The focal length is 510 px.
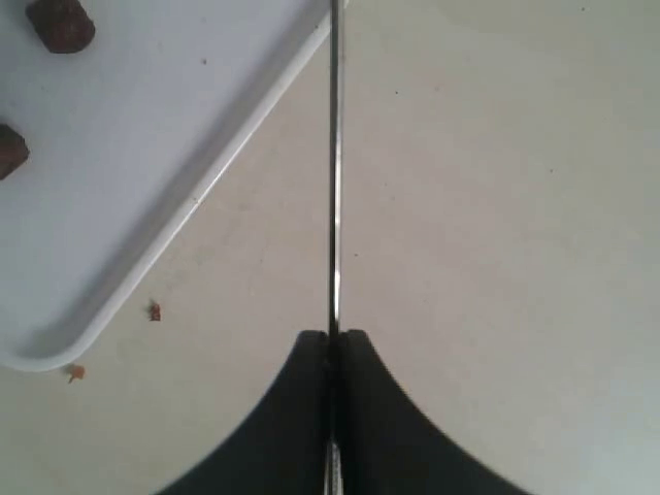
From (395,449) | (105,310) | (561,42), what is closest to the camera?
(395,449)

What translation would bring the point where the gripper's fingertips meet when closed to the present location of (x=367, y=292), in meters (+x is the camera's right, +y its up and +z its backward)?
(0.019, 0.000, -0.140)

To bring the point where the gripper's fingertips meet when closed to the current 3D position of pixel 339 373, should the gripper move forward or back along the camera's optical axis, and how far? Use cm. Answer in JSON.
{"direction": "back", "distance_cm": 1.9}

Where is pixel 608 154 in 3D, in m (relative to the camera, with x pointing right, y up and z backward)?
(0.146, 0.038, -0.267)

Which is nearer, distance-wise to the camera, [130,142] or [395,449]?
[395,449]

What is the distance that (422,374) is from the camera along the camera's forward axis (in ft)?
0.859

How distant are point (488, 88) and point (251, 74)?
0.400 feet

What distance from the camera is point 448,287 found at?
263mm

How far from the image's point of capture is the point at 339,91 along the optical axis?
25.9 centimetres

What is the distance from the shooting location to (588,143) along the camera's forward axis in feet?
0.875

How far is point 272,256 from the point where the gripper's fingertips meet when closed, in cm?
14.3

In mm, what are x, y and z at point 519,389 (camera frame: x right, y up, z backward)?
(99, -84, -264)

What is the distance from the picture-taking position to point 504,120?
265 mm

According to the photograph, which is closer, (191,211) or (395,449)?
(395,449)

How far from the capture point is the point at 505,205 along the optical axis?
26.4cm

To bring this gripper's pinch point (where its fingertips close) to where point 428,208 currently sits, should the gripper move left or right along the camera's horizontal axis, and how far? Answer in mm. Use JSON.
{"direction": "right", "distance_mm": 50}

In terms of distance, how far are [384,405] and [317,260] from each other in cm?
17.7

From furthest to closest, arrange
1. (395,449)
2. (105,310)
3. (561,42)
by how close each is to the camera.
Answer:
1. (561,42)
2. (105,310)
3. (395,449)

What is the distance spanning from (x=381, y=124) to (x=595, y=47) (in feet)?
0.391

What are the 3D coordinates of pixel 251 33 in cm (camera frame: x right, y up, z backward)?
(-3.9, 9.7, -25.6)

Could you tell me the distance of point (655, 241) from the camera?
0.879ft

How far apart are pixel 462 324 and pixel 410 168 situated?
8.5 centimetres

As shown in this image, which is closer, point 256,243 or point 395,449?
point 395,449

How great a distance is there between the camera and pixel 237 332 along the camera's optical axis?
257 mm

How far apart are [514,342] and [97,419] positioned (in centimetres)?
21.3

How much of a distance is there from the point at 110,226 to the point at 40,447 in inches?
4.47

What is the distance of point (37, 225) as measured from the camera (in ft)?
0.823
